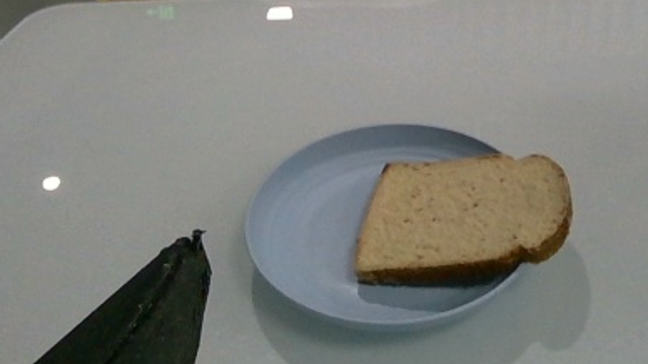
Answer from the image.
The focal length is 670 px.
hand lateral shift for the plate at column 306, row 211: Left by 3 inches
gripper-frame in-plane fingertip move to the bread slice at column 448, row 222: Right by 1 inch; down by 9 inches
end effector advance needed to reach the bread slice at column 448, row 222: 10 inches
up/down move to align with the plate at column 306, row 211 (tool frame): Down by 10 inches
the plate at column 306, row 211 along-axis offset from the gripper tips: 11 inches
